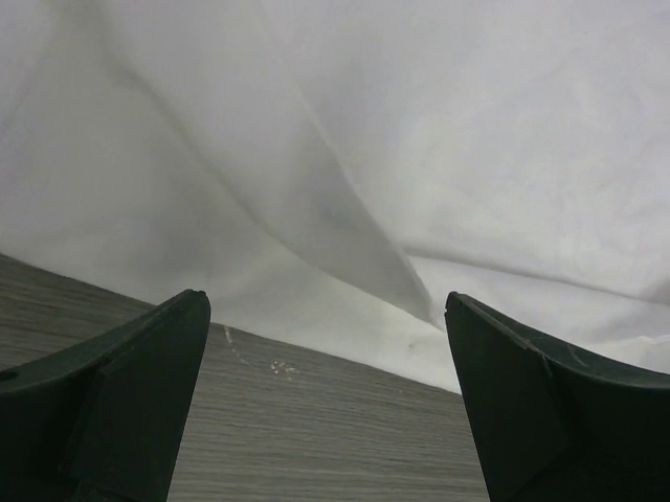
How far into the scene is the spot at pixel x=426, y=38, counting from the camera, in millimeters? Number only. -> 172
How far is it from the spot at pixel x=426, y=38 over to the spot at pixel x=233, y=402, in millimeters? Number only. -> 181
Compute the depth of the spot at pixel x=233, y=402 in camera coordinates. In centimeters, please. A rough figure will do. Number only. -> 19
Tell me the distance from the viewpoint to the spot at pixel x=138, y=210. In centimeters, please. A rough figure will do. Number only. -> 15
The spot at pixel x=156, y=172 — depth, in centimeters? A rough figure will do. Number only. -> 15
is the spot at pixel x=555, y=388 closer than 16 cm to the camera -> yes
